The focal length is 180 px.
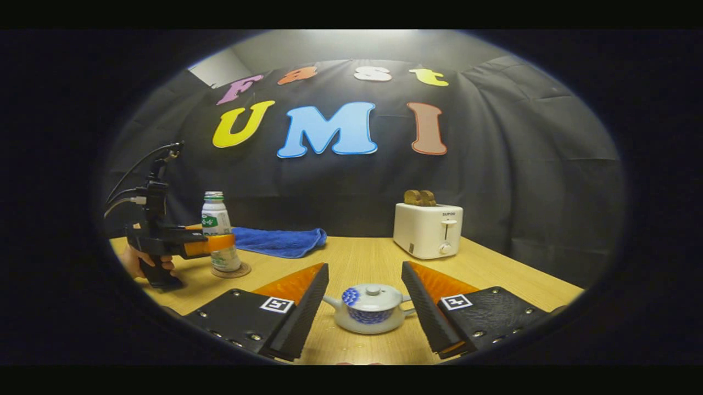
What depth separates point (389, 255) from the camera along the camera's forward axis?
0.43 m

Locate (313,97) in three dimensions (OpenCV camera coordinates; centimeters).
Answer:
(-17.1, -51.4, 61.9)

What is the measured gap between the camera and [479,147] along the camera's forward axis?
0.52 m

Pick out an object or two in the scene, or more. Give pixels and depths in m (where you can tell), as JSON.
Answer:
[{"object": "white toaster", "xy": [429, 231], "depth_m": 0.356}, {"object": "blue cloth", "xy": [280, 242], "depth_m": 0.436}, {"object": "wooden table", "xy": [495, 275]}, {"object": "bottle", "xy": [216, 218], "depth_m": 0.230}]

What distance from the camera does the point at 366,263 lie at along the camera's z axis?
1.234 feet

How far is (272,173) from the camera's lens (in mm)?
588

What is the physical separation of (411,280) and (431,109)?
2.461 feet

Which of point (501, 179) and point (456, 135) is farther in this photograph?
point (456, 135)

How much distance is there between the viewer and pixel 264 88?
2.111ft

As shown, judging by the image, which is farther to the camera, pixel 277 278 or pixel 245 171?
pixel 245 171

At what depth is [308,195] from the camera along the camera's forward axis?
23.21 inches

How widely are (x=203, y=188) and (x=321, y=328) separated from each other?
0.83 m

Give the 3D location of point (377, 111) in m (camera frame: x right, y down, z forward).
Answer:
(0.094, -0.395, 0.589)

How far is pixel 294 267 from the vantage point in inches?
13.07

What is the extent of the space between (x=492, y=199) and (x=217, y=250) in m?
0.77

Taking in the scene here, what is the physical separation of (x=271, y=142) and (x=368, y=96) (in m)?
0.46

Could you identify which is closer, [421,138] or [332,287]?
[332,287]

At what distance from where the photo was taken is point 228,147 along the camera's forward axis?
23.44 inches
